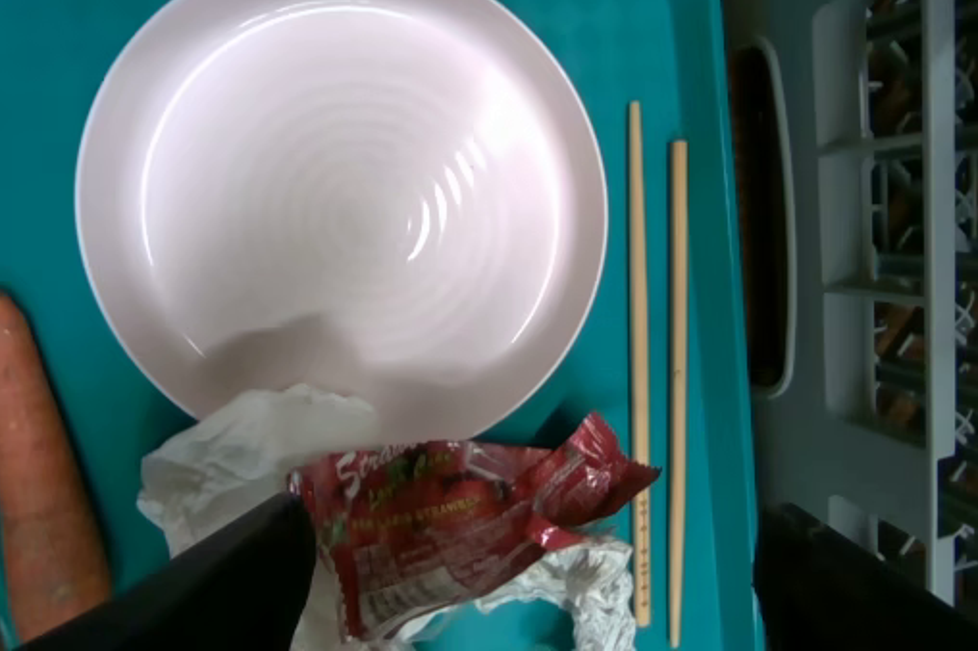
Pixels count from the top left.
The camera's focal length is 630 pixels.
The white tissue located at x=220, y=467 is located 16.7 cm from the end effector's fingertips.
Distance from the claw tips to the teal tray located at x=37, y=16 is estimated at 24.6 cm.
In this image, the carrot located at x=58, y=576 sits on the gripper's left.
Projected onto the approach axis, the distance from the fingertips to the shiny red snack wrapper comes to 10.3 cm.
The up/down offset of the carrot from the tool axis, in the tool frame, is 10.4 cm down.
To grasp the shiny red snack wrapper, the jaws have to slide left.
